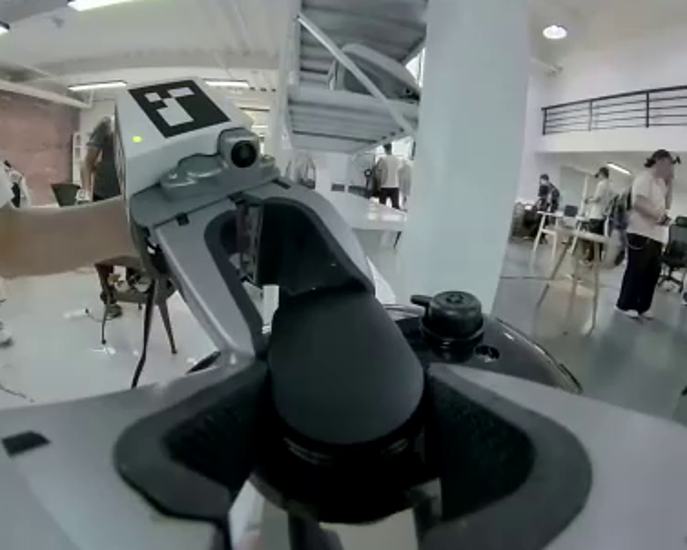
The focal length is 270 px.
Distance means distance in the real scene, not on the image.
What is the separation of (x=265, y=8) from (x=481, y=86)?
2932 mm

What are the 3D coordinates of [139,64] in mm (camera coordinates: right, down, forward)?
(-3159, -3056, 2860)

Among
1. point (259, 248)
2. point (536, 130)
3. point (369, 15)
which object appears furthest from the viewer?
point (536, 130)

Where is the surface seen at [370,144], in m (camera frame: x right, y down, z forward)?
(0.191, -0.910, 1.780)

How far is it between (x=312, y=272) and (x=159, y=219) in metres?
0.098

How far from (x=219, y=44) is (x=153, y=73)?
1387mm

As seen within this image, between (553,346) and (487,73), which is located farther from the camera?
(553,346)

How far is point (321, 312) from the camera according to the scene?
0.132 meters

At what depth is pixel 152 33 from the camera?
7.432 ft

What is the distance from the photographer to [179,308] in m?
2.114

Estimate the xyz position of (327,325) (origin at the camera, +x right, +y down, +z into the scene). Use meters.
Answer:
(-0.007, 0.023, 0.124)

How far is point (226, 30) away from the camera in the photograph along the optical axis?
239.8 cm

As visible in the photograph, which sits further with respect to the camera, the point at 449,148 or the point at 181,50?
the point at 181,50

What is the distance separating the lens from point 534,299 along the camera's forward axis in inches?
93.59

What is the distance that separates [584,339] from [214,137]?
2.569 m

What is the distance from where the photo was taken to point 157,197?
141mm

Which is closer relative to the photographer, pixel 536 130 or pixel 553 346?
pixel 553 346

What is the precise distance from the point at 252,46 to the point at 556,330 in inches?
185.64

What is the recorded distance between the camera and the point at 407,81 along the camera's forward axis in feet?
2.867

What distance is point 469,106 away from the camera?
0.585 metres

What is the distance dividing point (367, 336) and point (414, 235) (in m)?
0.734

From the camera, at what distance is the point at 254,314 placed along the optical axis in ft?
0.402

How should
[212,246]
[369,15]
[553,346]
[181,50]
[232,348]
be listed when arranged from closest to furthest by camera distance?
[232,348] → [212,246] → [369,15] → [553,346] → [181,50]
